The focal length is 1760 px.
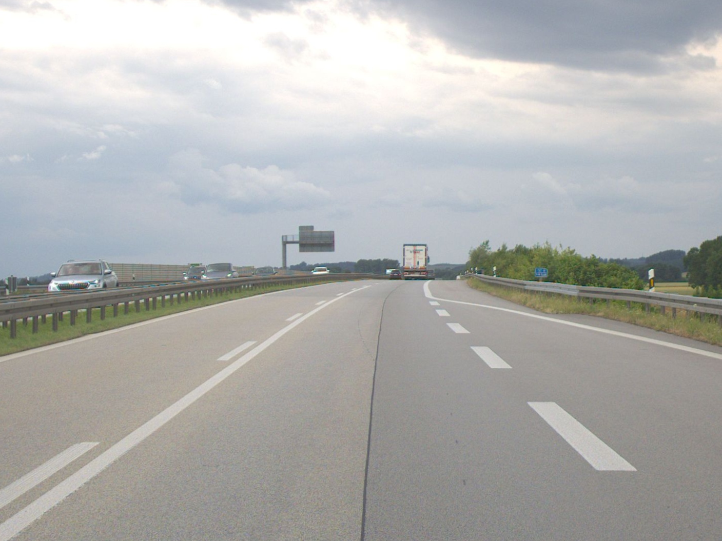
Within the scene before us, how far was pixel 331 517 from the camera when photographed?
405 inches

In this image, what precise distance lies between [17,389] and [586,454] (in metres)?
8.10

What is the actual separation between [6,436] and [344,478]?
3758 mm

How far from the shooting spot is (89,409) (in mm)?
17434

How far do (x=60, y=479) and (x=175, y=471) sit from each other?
0.84 metres

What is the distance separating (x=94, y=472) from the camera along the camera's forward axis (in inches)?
487

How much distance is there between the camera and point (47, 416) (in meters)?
16.7

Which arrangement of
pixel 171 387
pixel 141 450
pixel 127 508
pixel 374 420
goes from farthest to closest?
1. pixel 171 387
2. pixel 374 420
3. pixel 141 450
4. pixel 127 508

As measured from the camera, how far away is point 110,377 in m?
21.8

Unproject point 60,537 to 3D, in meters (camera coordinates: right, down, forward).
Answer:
(-1.63, 1.44, 9.55)

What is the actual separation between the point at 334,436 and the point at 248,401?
3.68 meters

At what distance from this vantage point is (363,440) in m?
14.6

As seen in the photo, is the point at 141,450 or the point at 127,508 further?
the point at 141,450

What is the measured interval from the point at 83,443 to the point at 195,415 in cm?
269

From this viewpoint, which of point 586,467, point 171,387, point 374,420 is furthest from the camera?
point 171,387

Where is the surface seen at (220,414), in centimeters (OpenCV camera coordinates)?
(-134, 137, 1685)

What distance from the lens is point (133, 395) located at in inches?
748

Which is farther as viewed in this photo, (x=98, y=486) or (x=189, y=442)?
(x=189, y=442)

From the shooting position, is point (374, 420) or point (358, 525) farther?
point (374, 420)

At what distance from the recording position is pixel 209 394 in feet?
63.1

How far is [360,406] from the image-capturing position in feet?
58.7

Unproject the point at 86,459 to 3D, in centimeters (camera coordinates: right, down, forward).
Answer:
(-205, 140, 1317)

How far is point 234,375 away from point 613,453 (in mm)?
9203
